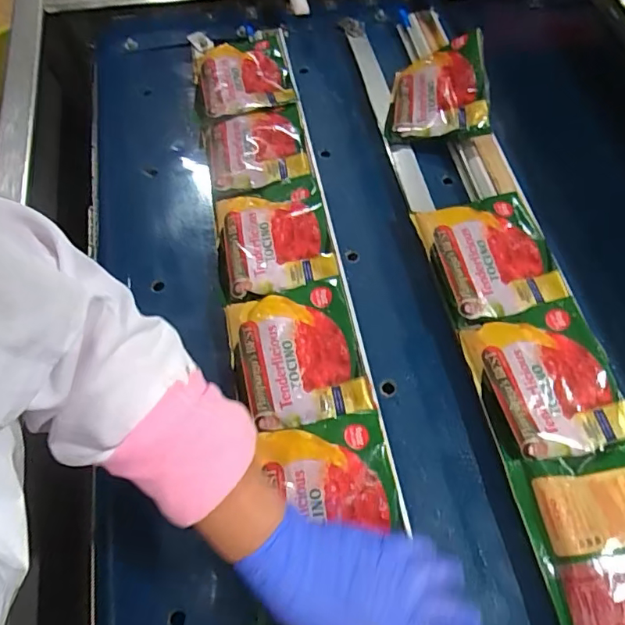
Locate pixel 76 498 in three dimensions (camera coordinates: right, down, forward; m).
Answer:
(-0.268, 0.211, 0.602)

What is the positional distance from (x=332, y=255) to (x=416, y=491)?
9.68 inches

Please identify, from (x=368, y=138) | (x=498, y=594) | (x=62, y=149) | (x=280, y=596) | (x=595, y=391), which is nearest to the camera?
(x=280, y=596)

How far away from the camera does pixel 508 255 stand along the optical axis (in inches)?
22.12

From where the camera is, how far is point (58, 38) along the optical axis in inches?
31.93

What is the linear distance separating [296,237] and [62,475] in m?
0.376

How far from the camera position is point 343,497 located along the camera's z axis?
1.463 feet

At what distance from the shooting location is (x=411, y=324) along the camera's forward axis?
1.783 ft

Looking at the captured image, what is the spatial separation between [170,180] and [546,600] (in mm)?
581

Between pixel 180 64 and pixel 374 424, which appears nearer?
pixel 374 424

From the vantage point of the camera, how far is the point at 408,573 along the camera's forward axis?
0.362 metres

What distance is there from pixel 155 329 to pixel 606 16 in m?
0.823

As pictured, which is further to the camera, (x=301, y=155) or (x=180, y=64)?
(x=180, y=64)

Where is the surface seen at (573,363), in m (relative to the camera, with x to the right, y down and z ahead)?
(0.251, 0.049, 0.504)

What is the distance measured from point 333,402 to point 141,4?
677mm

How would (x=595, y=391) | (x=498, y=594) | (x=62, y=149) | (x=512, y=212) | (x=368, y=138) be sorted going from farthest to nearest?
(x=62, y=149) → (x=368, y=138) → (x=512, y=212) → (x=595, y=391) → (x=498, y=594)

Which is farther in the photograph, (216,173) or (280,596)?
(216,173)

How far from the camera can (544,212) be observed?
64.8 cm

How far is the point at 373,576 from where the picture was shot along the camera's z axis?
356 mm

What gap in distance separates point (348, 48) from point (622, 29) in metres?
0.423

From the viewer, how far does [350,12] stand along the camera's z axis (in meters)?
0.807

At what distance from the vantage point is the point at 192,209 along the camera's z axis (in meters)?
0.631

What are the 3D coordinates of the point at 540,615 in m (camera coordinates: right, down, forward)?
(0.186, 0.247, 0.435)
